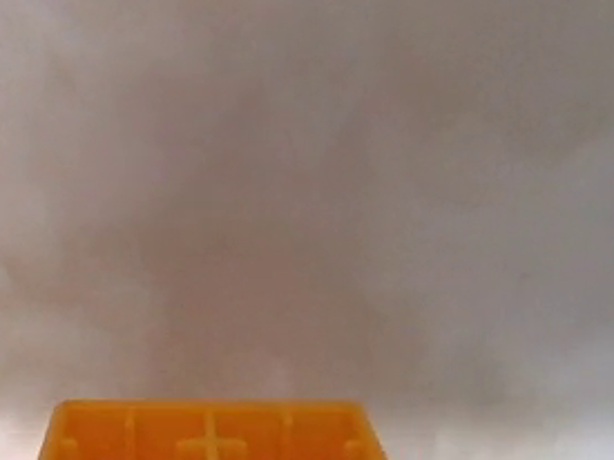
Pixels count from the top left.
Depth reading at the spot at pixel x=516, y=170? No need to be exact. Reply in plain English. I'd estimate 12 cm.
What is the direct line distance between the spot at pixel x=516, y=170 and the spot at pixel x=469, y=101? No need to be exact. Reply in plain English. Just about 1 cm.
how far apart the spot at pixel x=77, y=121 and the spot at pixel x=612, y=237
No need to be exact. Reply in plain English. About 7 cm apart.
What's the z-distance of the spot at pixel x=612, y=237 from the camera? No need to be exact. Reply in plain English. 12 cm from the camera.
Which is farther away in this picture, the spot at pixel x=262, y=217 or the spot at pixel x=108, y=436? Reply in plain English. Looks like the spot at pixel x=262, y=217.
